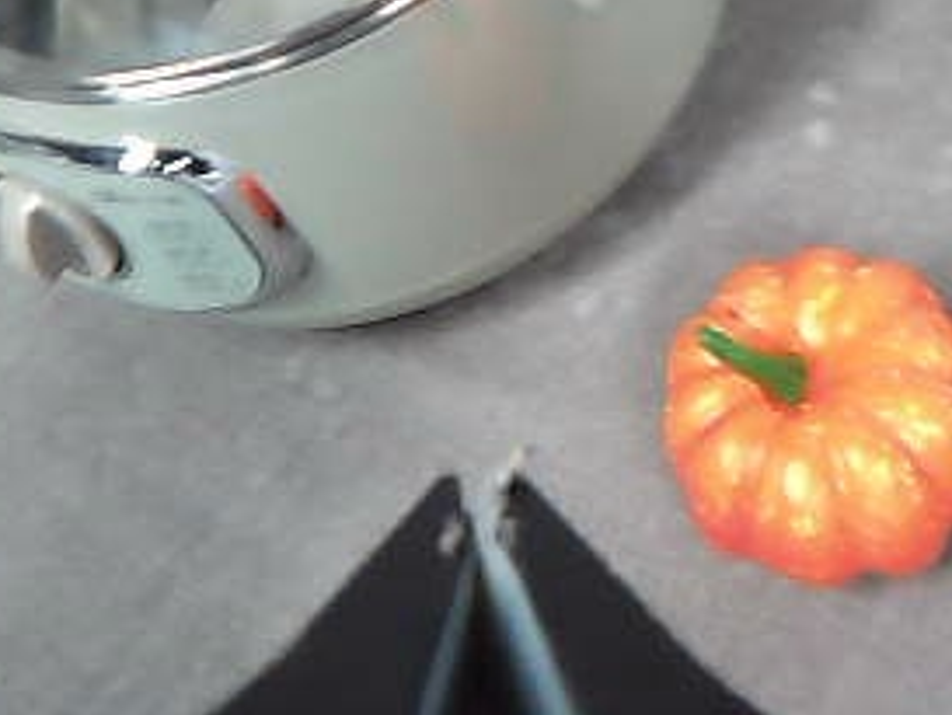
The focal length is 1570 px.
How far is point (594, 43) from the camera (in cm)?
40.1
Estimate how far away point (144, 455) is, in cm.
47.3
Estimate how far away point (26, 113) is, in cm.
37.8
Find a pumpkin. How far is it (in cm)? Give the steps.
Position in the image: (828, 416)
Opposite edges: (831, 249), (831, 584)
Apparent size = 584 - 249 = 335 px
Actual size ≈ 8.0 cm
Distance from the camera = focal length × actual size / apparent size = 1570 × 8.0 / 335 = 37.5 cm
